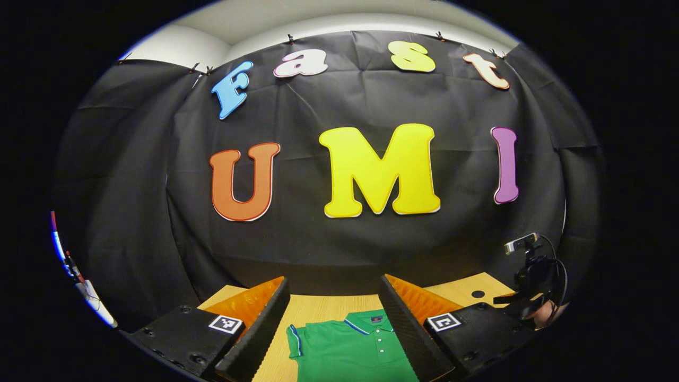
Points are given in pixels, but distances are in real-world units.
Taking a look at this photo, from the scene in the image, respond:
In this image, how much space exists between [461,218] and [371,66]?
2.249 feet

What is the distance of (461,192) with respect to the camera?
0.43 meters

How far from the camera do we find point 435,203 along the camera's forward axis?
0.44m

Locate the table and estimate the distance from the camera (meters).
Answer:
(318, 307), 0.404 meters

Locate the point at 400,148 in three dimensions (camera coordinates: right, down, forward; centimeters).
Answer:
(17.7, -14.7, 44.8)

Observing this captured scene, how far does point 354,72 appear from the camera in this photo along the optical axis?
1.508 feet

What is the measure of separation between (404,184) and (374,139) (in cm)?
17.0

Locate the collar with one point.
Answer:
[366, 323]

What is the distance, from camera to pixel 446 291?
0.40m

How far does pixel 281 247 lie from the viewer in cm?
47.1

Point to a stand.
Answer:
(530,260)

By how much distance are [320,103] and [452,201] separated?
0.54 m

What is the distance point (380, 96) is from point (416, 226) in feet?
1.56

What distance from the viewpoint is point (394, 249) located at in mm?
448

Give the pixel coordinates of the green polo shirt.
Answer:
(350, 350)

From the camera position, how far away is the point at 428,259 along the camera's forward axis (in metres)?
0.45

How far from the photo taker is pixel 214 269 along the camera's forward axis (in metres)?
0.48

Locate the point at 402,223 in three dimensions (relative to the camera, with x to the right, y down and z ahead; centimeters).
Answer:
(18.2, 9.7, 44.9)
